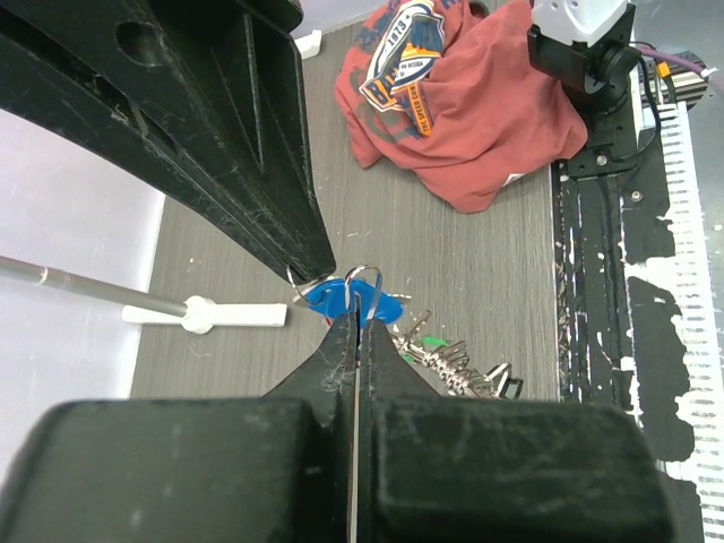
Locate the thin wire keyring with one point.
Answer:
(362, 275)

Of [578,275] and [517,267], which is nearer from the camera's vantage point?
[578,275]

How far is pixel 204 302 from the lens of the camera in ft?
2.320

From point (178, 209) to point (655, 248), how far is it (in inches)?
30.20

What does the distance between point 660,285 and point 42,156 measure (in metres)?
0.879

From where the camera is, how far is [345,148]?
67.9cm

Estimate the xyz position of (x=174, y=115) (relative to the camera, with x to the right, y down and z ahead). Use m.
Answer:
(-0.044, -0.037, 0.103)

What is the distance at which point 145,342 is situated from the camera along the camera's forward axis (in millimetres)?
796

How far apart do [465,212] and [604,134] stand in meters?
0.174

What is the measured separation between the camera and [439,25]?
22.47 inches

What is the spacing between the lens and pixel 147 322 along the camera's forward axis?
78.4 cm

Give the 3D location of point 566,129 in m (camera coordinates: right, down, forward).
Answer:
(0.225, -0.159, 0.485)

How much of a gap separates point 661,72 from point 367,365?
56.3cm

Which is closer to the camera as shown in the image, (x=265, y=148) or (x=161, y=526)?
(x=161, y=526)

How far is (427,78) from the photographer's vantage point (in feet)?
1.789

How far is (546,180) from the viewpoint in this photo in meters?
0.521

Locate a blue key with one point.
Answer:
(336,299)

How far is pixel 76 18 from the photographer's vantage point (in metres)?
0.086

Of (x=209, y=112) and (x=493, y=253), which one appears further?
(x=493, y=253)
